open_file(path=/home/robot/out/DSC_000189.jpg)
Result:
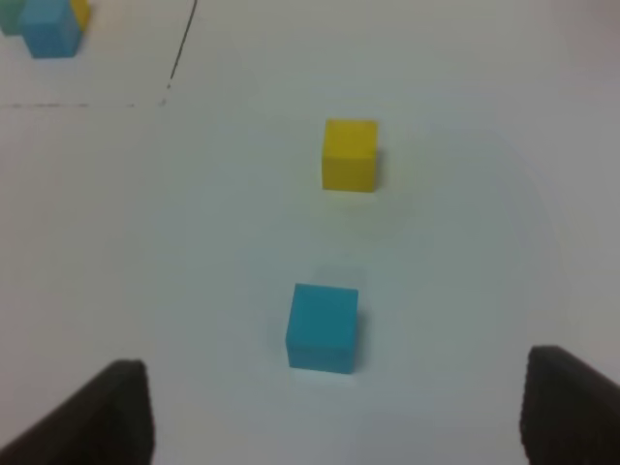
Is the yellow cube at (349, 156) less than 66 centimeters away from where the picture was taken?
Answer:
Yes.
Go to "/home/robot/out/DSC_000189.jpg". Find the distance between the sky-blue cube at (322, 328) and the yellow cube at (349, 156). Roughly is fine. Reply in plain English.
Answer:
The vector from the sky-blue cube at (322, 328) to the yellow cube at (349, 156) has a length of 14 centimeters.
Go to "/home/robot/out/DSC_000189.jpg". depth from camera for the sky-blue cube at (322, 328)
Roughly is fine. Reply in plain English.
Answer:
The camera sees the sky-blue cube at (322, 328) at a depth of 34 centimeters.
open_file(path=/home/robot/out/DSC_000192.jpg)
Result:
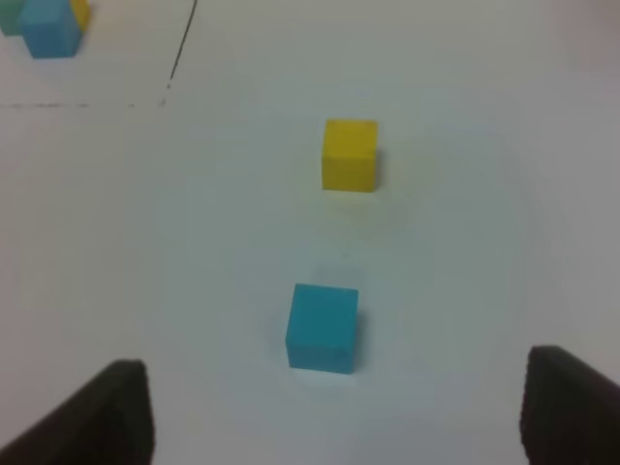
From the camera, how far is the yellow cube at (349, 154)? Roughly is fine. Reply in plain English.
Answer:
The range from the camera to the yellow cube at (349, 154) is 43 centimeters.
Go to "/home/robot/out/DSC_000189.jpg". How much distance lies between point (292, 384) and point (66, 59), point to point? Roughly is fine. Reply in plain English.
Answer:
Going straight from point (292, 384) to point (66, 59) covers 40 centimeters.
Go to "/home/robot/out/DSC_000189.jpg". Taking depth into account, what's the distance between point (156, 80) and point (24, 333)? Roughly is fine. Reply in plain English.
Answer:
Between point (156, 80) and point (24, 333), the distance is 27 centimeters.
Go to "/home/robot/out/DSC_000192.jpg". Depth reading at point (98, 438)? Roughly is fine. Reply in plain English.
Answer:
Looking through the camera, point (98, 438) is about 9 centimeters away.
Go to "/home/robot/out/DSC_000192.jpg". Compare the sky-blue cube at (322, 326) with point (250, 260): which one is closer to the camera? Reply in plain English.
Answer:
Checking the sky-blue cube at (322, 326) against point (250, 260), the one with less depth is the sky-blue cube at (322, 326).
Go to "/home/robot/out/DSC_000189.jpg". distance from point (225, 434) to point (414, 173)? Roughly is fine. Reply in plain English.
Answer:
Point (225, 434) and point (414, 173) sit about 25 centimeters from each other.
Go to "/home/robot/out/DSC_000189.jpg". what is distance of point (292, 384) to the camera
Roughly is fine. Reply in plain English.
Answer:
Point (292, 384) sits 36 centimeters from the camera.
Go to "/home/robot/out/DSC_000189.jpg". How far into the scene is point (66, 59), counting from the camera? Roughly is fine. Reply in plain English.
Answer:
The estimated depth of point (66, 59) from the camera is 57 centimeters.
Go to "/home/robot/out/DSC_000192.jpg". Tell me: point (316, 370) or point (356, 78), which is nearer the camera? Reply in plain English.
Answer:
Between point (316, 370) and point (356, 78), the lens is nearest to point (316, 370).
